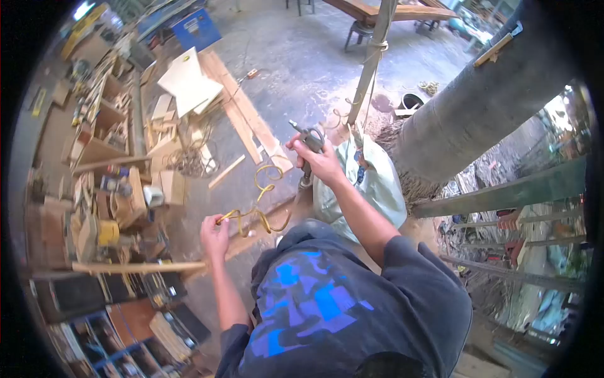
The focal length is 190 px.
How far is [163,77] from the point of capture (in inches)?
72.89

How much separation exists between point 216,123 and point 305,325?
6.750 feet

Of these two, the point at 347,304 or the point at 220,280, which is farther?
the point at 220,280

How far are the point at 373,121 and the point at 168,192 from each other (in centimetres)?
202.8

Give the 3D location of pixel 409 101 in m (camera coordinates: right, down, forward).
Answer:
(1.007, -0.919, 1.474)

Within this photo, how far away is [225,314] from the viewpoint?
393 millimetres

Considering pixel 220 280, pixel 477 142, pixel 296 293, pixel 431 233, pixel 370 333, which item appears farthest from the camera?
pixel 431 233

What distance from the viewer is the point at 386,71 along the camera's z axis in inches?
70.69

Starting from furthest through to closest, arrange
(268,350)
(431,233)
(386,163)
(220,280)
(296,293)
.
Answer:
(431,233) → (386,163) → (220,280) → (296,293) → (268,350)

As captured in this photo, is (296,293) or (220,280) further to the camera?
(220,280)

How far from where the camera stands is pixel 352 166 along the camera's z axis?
3.381 feet

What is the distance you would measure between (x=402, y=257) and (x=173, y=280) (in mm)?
2043

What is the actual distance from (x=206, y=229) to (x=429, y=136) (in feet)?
3.603

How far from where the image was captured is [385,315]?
0.607 feet

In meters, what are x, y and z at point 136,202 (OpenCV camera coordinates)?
(-1.418, 0.035, 1.181)

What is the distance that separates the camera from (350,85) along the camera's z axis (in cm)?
173.1

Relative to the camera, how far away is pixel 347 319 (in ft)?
0.677

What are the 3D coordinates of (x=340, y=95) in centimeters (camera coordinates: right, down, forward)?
(36.6, -102.8, 172.0)

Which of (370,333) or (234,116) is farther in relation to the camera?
(234,116)

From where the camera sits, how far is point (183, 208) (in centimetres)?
160.5

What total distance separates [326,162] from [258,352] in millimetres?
345

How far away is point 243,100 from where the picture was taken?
1809 millimetres

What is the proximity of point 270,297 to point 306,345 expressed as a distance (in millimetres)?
178
